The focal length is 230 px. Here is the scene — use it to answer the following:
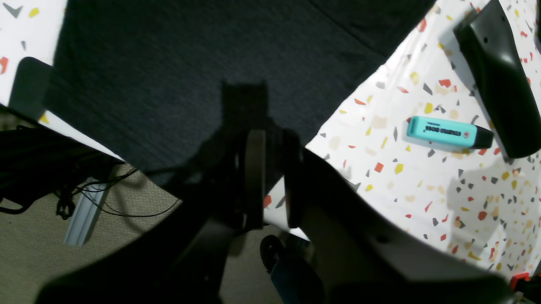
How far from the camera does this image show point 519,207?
31.0 cm

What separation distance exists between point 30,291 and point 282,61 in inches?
48.68

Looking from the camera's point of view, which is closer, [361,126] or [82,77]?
[82,77]

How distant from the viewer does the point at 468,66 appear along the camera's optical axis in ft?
0.847

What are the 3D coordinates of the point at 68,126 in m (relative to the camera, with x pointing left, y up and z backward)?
(0.143, 0.019, -0.162)

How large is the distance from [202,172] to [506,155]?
372mm

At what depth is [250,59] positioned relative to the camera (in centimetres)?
19.1

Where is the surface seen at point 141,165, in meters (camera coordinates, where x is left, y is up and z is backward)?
(0.100, -0.010, -0.177)

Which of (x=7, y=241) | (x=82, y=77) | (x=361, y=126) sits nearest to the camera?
(x=82, y=77)

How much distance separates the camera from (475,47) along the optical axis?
0.239m

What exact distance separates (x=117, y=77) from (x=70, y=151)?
0.406 metres

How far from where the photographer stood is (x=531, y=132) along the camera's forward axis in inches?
10.45

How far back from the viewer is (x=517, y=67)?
245mm

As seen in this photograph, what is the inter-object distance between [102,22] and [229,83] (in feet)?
0.313

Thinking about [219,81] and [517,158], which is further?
[517,158]

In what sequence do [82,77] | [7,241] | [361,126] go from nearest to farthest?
[82,77]
[361,126]
[7,241]

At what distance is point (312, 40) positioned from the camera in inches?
7.98

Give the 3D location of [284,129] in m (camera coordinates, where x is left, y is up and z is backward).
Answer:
(-0.012, 0.020, -0.207)

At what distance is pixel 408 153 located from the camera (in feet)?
0.821

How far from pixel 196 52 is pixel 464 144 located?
0.936 ft

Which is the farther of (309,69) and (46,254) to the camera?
(46,254)

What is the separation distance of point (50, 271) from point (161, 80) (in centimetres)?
109.4

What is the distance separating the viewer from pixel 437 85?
0.820ft
